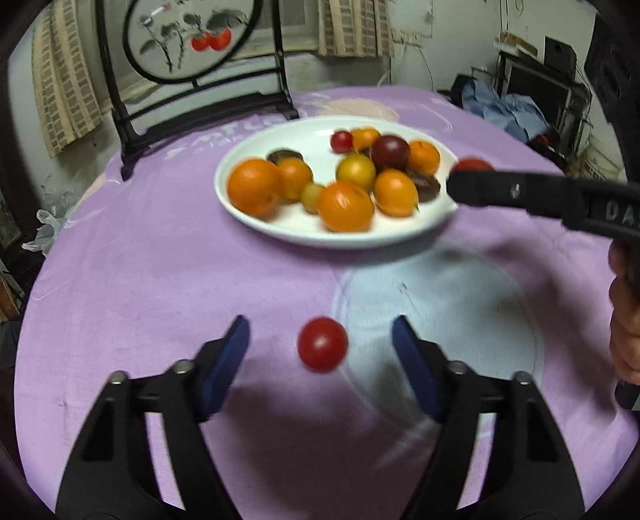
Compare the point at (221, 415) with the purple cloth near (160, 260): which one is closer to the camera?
The point at (221, 415) sits closer.

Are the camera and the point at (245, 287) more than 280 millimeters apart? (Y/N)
N

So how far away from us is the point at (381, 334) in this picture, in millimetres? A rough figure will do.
The point at (381, 334) sits about 144 millimeters away.

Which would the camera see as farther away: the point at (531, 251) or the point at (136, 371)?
That would be the point at (531, 251).

